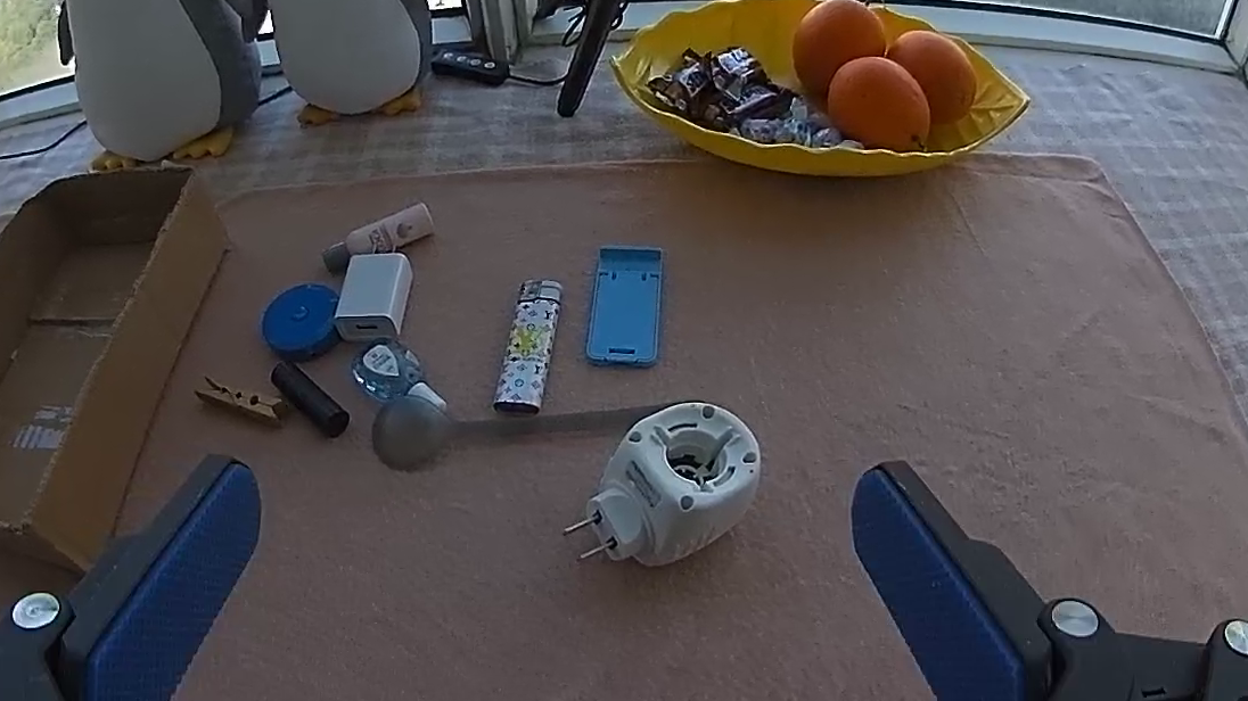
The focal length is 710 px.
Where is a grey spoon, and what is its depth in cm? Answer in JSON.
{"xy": [412, 433], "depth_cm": 33.1}
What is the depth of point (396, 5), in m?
0.496
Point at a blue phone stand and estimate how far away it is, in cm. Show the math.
Pixel: (626, 305)
Edge pixels: (590, 304), (662, 309)
Size in pixels = √((662 - 590)² + (309 - 304)²) = 72 px
Physical size ≈ 4.0 cm
Distance from the camera = focal length · physical size / size in pixels = 710 · 4.0 / 72 = 39.4 cm
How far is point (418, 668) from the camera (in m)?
0.257
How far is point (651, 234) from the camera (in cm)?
42.4
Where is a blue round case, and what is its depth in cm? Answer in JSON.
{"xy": [301, 322], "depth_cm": 38.2}
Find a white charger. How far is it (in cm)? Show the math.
Pixel: (375, 298)
Edge pixels: (363, 342), (383, 253)
Size in pixels = √((383 - 363)² + (342 - 253)²) = 91 px
Physical size ≈ 5.3 cm
Distance from the camera = focal length · physical size / size in pixels = 710 · 5.3 / 91 = 41.4 cm
